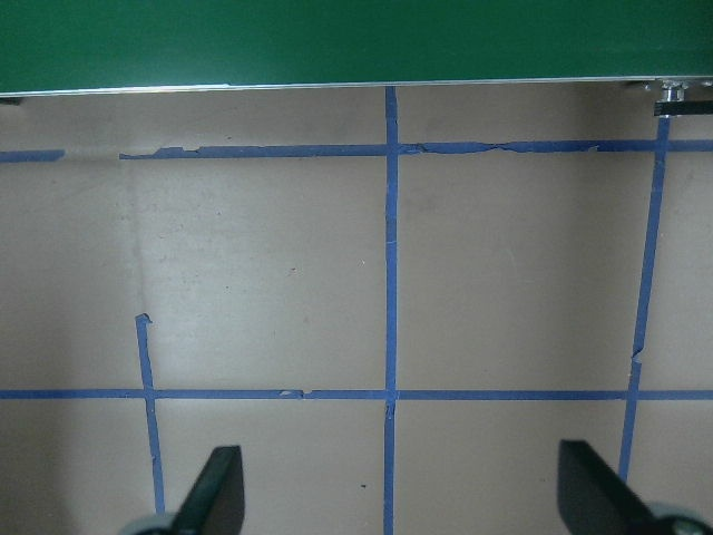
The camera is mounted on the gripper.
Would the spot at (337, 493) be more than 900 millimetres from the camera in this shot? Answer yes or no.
no
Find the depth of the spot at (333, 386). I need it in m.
It's 0.52 metres away.
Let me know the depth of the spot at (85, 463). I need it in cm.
Somewhere near 55 centimetres.
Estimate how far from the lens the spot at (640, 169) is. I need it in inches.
That's 18 inches.
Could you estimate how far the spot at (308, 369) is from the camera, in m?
That's 0.52 metres.
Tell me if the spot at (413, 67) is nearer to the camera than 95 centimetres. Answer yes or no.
yes
